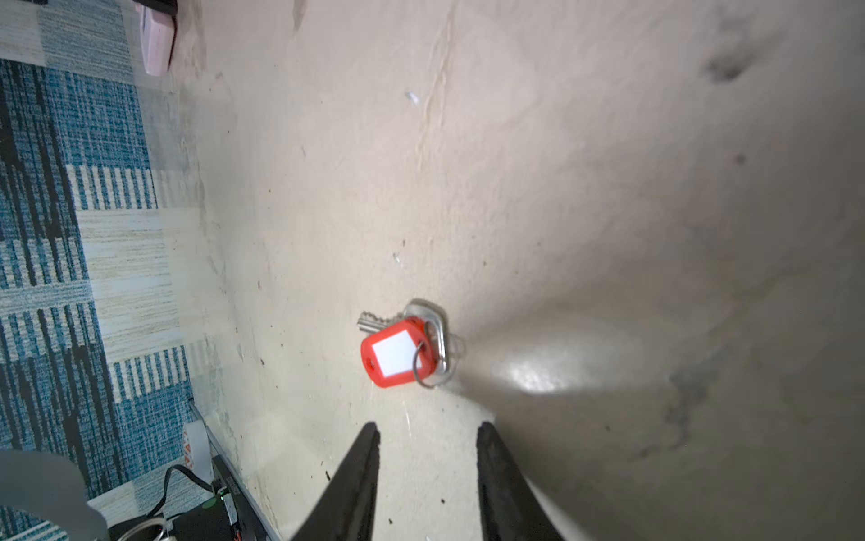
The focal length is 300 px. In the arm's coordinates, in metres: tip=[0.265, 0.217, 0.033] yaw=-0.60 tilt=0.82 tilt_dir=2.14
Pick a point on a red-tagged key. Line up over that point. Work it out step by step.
Red-tagged key: at (398, 359)
Going straight down, the gripper lands at: (459, 413)
Gap right in the picture ≈ -0.026 m
Gap up in the picture ≈ 0.013 m
Picture right, in the arm's axes = (cos(yaw), sin(yaw)) = (cos(-0.60), sin(-0.60)) = (0.825, -0.565)
Picture up, in the arm's axes = (-sin(yaw), cos(yaw)) = (0.565, 0.825)
Move = gap right × picture right + gap up × picture up = -0.026 × (0.825, -0.565) + 0.013 × (0.565, 0.825) = (-0.014, 0.025) m
New position = tip + move = (0.265, 0.217) + (-0.014, 0.025) = (0.251, 0.242) m
Length of the move = √((-0.014)² + 0.025²) = 0.029 m
Lined up to begin with (within 0.02 m)? 0.029 ≥ 0.02, so no
